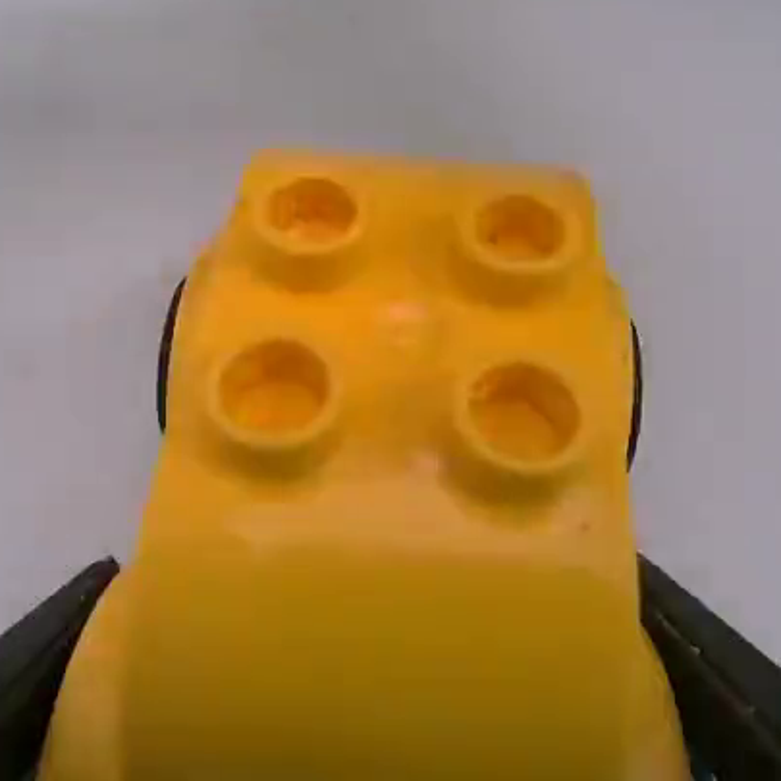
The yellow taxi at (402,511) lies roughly 4.4 centimetres from the fingertips.
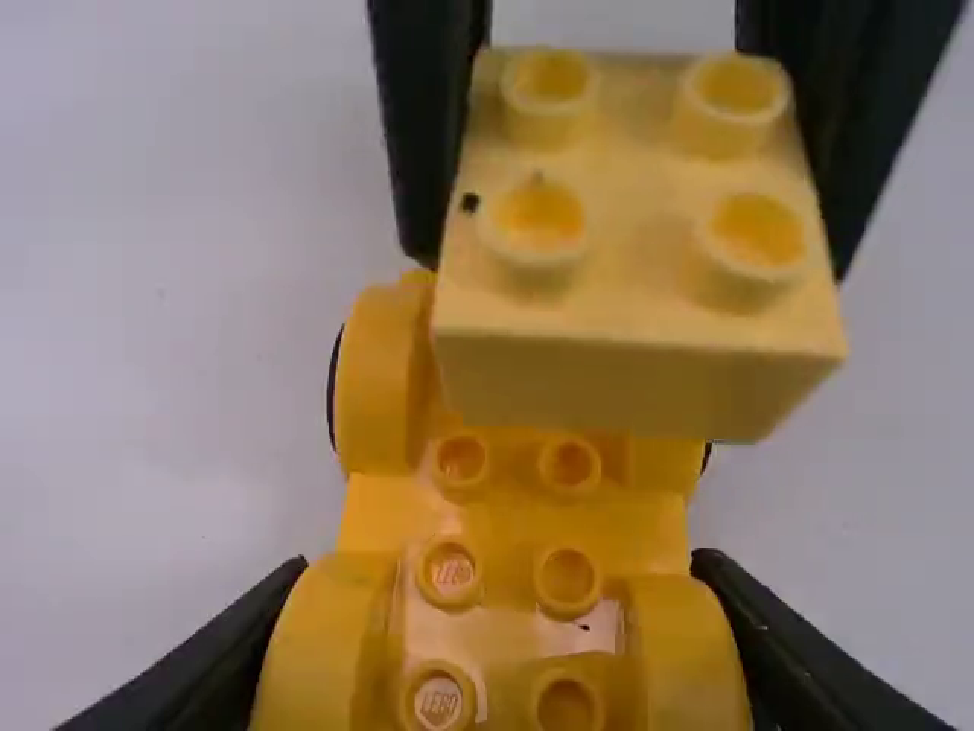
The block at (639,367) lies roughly 5.6 centimetres from the fingertips.
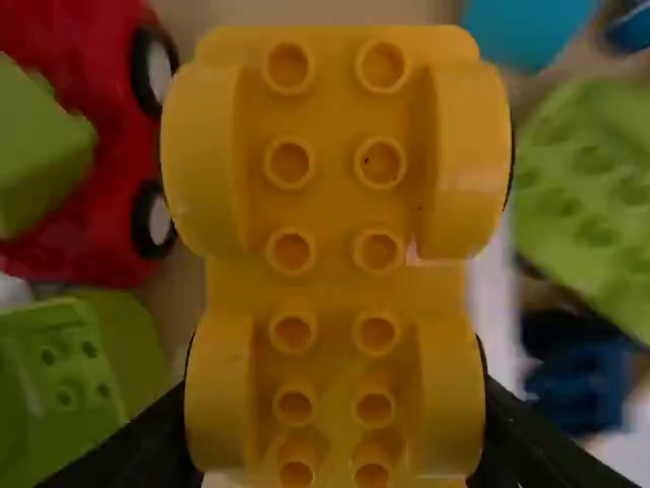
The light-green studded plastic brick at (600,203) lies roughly 9.3 centimetres from the fingertips.
